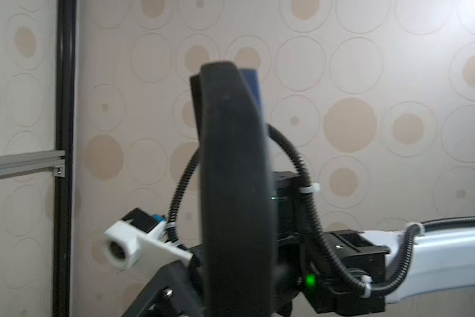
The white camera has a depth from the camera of 29.5 centimeters.
